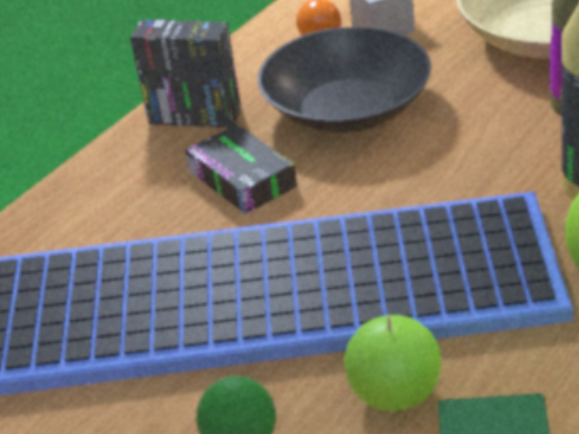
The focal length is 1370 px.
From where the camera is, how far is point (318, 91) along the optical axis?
1135 millimetres

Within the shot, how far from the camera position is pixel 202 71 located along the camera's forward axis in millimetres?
1085

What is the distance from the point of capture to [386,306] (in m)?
0.896

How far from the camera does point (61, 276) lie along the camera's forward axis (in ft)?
3.152

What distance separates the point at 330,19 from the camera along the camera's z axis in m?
1.178

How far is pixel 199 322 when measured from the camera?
0.906 metres

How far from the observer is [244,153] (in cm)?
104.4

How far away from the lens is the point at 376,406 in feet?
2.714
